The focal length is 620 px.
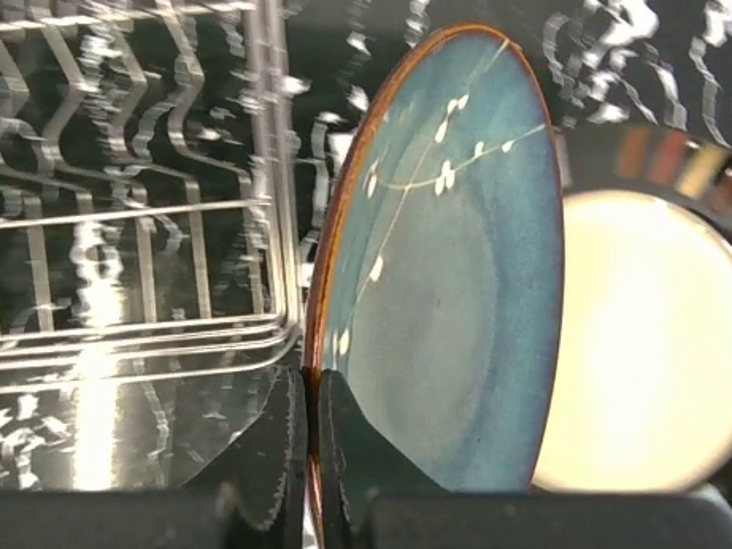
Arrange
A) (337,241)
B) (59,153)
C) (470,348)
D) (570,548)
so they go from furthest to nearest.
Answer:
(59,153) → (470,348) → (337,241) → (570,548)

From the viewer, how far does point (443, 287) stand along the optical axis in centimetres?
18.2

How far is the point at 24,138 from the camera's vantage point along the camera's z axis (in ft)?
1.173

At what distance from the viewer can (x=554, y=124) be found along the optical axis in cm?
38.1

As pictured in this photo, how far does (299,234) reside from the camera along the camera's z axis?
0.368m

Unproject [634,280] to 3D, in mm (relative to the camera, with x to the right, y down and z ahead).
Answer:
(137, 3, 327)

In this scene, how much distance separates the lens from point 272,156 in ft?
1.207

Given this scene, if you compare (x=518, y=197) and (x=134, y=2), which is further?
(x=134, y=2)

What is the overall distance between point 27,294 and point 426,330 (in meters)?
0.280

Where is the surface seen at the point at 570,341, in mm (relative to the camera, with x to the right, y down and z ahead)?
(104, 35, 323)

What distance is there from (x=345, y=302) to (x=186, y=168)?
0.790 ft

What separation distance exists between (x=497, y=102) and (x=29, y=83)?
300 millimetres

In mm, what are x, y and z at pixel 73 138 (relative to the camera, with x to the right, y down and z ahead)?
(-173, -81, 360)

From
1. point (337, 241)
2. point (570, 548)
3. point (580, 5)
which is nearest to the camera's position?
point (570, 548)

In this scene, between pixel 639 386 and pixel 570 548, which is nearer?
pixel 570 548

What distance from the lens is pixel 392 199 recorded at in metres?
0.170

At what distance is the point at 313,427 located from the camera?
0.114 metres

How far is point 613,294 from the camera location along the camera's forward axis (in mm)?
326

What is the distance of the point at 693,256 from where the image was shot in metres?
0.329

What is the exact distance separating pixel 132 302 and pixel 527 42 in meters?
0.281

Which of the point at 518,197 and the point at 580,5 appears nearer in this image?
the point at 518,197

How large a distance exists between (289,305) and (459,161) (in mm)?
204

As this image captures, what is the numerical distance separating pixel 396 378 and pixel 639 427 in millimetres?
207
